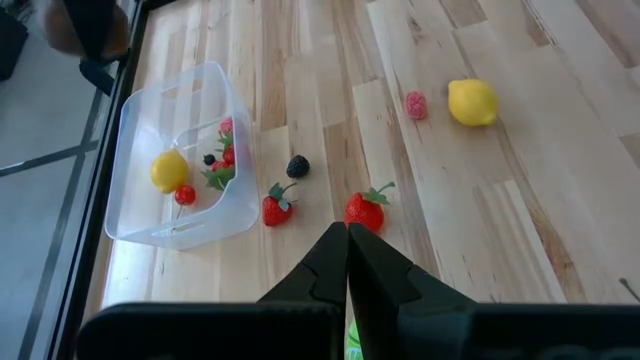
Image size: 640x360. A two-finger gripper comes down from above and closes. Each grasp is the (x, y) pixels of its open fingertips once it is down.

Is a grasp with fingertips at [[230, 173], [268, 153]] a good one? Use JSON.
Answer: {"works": true}

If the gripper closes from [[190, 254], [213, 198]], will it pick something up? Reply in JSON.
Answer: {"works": true}

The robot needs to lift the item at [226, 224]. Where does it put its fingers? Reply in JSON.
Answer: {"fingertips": [[230, 176], [263, 181]]}

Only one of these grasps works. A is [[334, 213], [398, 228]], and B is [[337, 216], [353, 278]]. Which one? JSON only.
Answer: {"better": "A", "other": "misses"}

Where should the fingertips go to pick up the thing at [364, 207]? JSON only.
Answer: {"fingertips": [[329, 207], [407, 218]]}

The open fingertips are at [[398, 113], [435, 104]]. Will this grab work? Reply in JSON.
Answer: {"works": true}

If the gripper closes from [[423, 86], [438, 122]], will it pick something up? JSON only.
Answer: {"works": false, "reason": "slips"}

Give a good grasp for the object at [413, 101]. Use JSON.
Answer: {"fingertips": [[397, 111], [436, 104]]}

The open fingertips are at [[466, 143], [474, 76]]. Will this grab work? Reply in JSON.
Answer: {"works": true}

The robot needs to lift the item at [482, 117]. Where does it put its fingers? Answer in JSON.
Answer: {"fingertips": [[437, 104], [506, 111]]}

